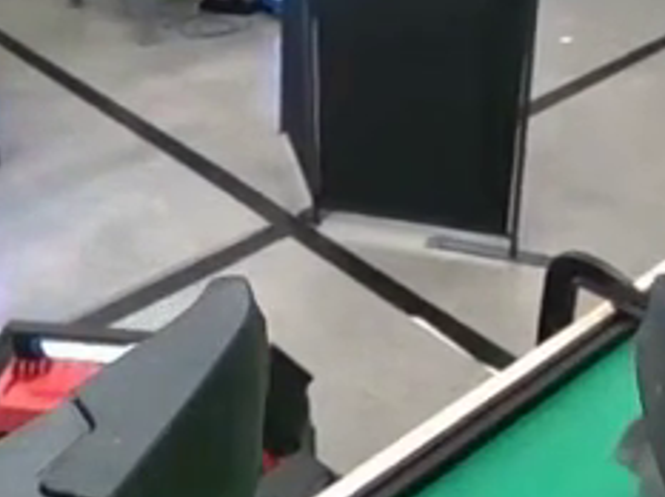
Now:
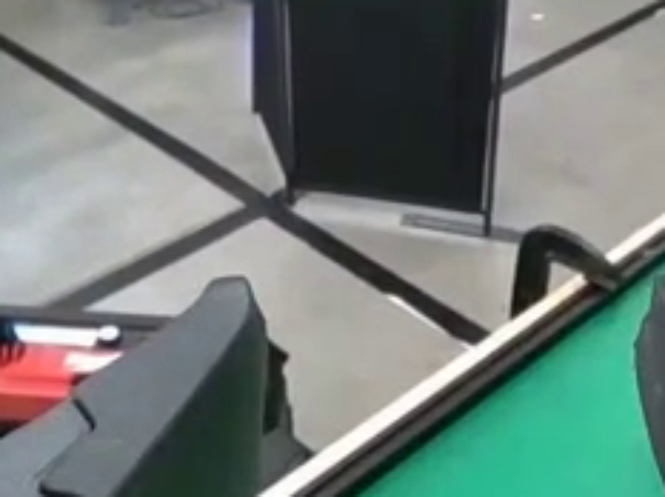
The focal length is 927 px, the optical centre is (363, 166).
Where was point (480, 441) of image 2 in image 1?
[506, 468]
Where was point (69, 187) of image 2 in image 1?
[98, 203]
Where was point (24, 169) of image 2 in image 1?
[53, 185]
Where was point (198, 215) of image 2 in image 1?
[225, 234]
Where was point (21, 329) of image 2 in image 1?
[48, 345]
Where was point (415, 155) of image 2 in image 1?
[441, 177]
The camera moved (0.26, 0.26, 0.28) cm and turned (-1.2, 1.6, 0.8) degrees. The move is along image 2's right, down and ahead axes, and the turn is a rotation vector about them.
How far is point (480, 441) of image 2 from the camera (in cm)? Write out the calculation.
Match in image 1: (506, 468)
Lens distortion: small
Without the rotation = (506, 468) rotated by (1.2, -1.6, -0.8) degrees = (483, 444)
Parallax in x = 483 - 480 = 3 px, too small to triangulate
Depth: about 67.0 cm
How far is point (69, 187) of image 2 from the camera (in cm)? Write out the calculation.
Match in image 1: (98, 203)
Lens distortion: small
Without the rotation = (98, 203) rotated by (1.2, -1.6, -0.8) degrees = (70, 188)
Parallax in x = 70 - 69 = 1 px, too small to triangulate
Depth: about 251.7 cm
